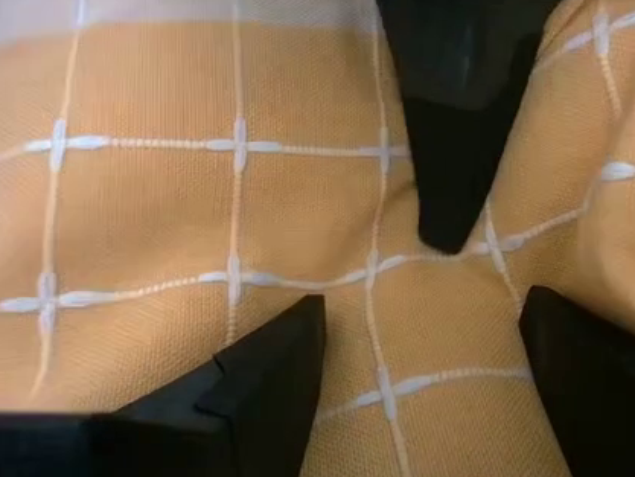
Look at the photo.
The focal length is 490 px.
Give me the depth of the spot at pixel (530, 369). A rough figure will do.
10 cm.
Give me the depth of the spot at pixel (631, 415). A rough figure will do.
6 cm.
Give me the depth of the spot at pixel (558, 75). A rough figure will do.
10 cm.
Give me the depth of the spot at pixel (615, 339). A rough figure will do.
7 cm.
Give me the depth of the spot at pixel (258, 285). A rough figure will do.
12 cm.
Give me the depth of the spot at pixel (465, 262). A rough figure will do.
11 cm.
